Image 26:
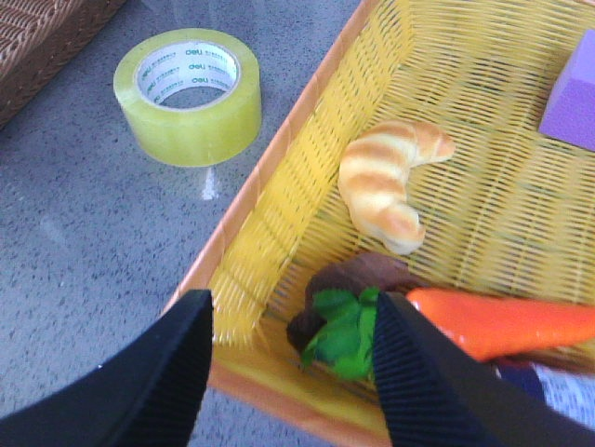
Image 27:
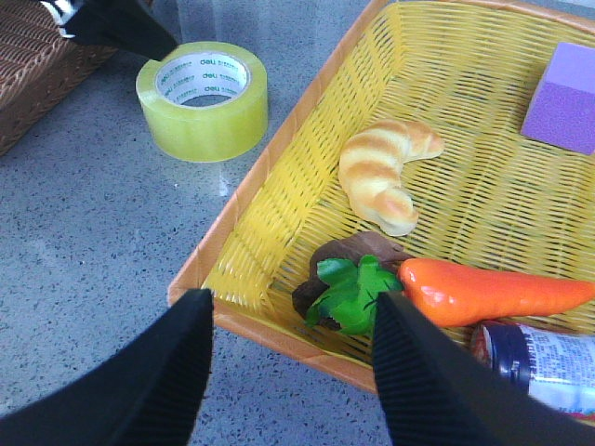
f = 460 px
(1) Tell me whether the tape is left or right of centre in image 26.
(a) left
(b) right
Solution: a
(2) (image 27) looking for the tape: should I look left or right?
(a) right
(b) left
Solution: b
